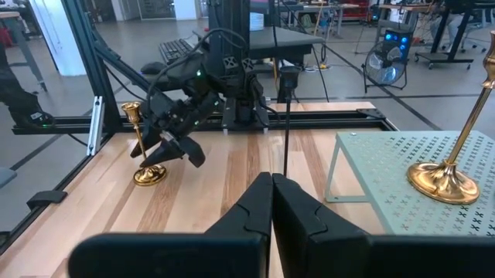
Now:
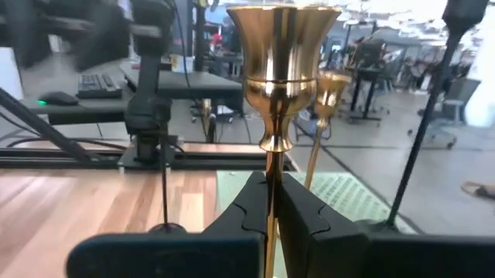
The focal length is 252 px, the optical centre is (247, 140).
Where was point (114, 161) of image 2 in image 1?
[218, 123]
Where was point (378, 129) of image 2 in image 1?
[468, 73]
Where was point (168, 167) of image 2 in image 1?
[265, 128]
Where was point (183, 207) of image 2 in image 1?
[289, 163]
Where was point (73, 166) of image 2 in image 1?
[185, 129]
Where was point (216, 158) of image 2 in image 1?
[306, 117]
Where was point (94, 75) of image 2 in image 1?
[173, 41]
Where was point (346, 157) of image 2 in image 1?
[423, 108]
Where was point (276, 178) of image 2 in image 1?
on the gripper
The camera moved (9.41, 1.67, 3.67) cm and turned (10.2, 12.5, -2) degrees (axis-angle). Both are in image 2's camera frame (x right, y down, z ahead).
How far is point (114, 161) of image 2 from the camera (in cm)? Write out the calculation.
Same point in image 1: (218, 123)
Lens distortion: small
With the camera's turn undone = (218, 123) rotated by (-10.2, -12.5, 2) degrees = (159, 166)
Parallax in x = 159 - 114 = 45 px
Pixels from centre = 159 - 247 = -88 px
Depth = (focal length * move right - pixels from centre * move ahead) / parallax = (252 * 9.41 - (-88) * 3.67) / 45 = (2371.32 - (-322.96)) / 45 = 2694.28 / 45 = 59.9 cm
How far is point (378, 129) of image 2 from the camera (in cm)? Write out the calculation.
Same point in image 1: (468, 73)
Lens distortion: small
With the camera's turn undone = (468, 73) rotated by (-10.2, -12.5, 2) degrees = (382, 131)
Parallax in x = 382 - 378 = 4 px, too small to triangulate
Estimated depth: about 417.8 cm
